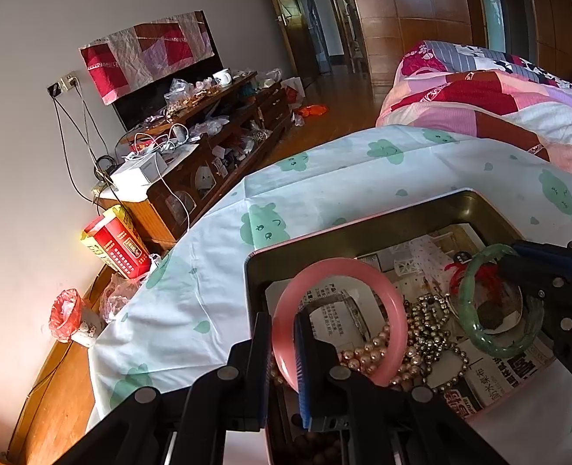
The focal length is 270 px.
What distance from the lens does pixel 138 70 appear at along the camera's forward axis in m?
1.017

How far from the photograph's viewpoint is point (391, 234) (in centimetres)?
20.2

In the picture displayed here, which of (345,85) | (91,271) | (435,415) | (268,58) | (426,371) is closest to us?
(435,415)

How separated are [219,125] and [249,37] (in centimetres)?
136.1

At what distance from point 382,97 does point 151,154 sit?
2250mm

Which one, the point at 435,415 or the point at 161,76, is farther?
the point at 161,76

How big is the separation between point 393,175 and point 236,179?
1.263m

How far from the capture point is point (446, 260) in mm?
190

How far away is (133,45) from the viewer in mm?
937

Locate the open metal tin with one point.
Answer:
(364, 217)

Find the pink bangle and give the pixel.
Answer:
(395, 300)

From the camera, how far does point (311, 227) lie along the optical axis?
0.254 meters

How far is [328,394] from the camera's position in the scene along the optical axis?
0.221ft

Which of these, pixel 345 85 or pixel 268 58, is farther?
pixel 345 85

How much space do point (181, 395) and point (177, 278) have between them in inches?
7.36

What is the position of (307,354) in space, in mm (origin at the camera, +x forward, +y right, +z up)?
(84, 7, -41)

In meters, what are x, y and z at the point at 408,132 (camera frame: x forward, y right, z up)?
(0.335, 0.174, 0.144)

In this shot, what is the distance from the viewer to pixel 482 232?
18.5 centimetres

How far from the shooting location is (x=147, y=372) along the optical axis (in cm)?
16.8
